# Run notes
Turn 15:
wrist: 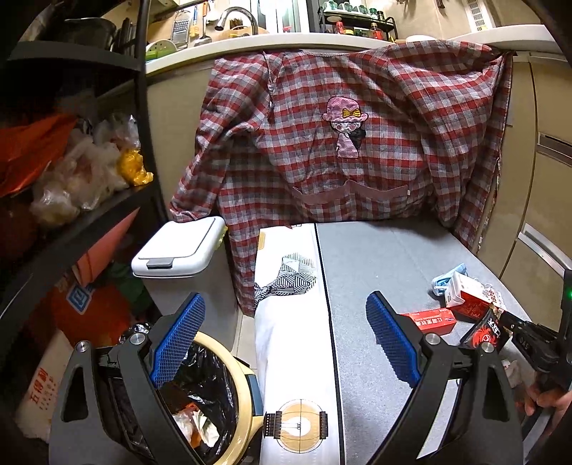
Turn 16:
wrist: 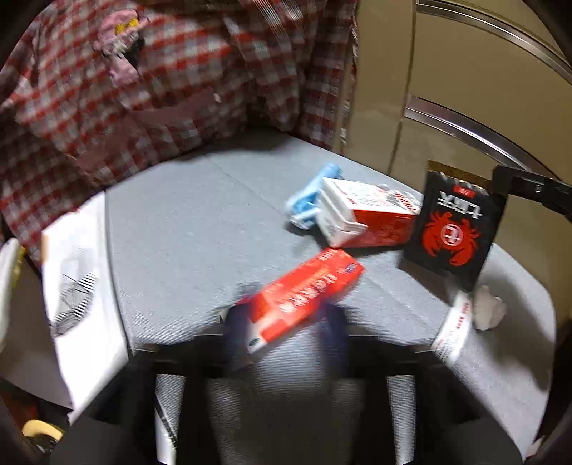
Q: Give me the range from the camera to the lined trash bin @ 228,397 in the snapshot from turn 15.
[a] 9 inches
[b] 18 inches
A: [a]
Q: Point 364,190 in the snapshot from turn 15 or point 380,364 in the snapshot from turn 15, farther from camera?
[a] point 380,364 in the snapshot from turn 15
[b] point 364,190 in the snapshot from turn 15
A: [b]
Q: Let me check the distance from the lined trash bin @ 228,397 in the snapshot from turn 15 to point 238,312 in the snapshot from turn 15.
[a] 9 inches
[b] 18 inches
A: [b]
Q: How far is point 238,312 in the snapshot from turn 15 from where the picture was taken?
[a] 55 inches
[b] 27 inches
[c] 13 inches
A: [b]
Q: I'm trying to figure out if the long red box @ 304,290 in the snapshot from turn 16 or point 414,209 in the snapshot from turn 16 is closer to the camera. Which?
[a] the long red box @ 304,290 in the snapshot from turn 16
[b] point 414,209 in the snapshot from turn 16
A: [a]
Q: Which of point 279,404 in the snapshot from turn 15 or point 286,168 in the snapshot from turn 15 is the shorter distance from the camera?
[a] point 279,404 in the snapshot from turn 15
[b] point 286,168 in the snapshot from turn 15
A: [a]
